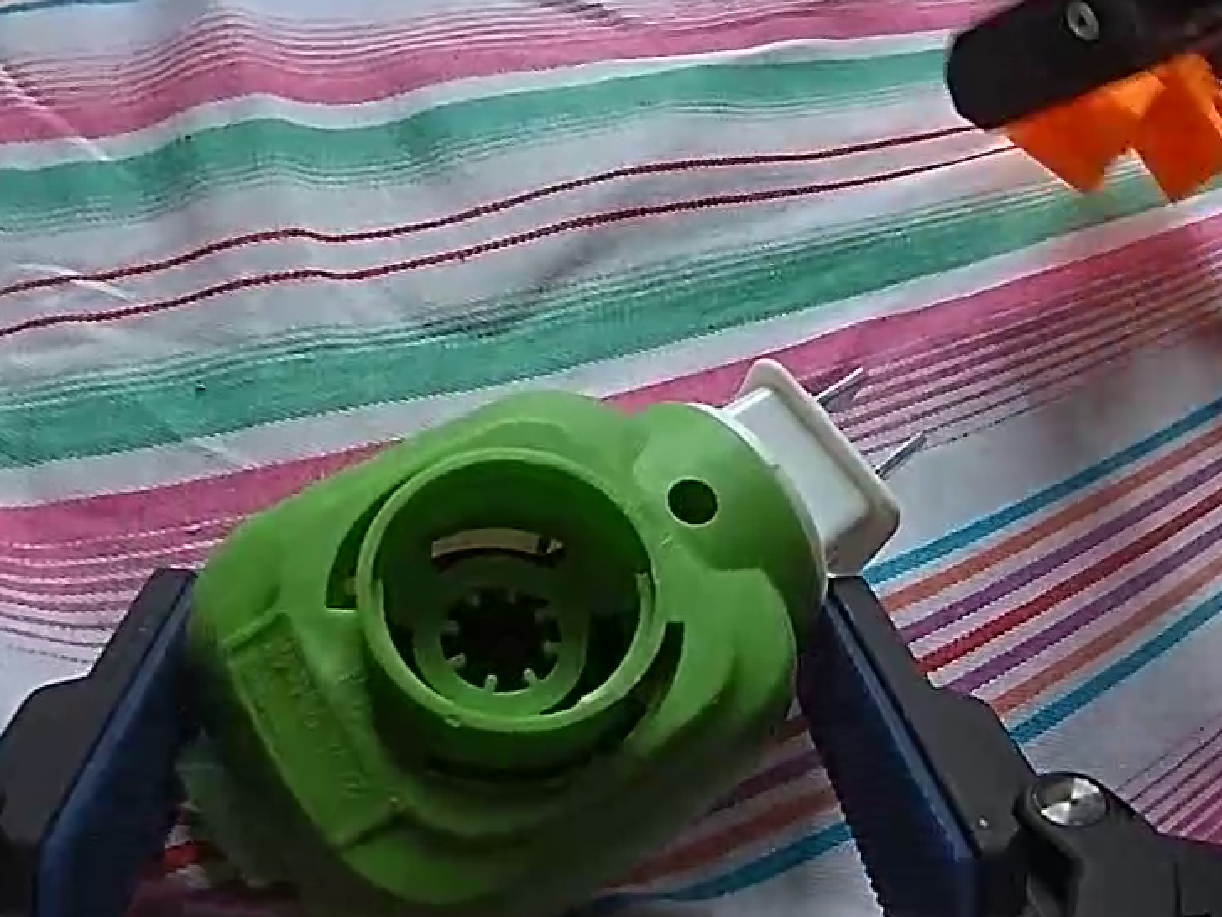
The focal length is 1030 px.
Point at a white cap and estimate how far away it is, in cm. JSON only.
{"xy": [845, 508], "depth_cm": 11.5}
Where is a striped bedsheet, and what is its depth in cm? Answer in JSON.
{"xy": [89, 99], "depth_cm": 17.6}
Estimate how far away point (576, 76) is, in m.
0.194
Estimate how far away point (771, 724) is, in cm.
9.5
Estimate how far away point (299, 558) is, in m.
0.097
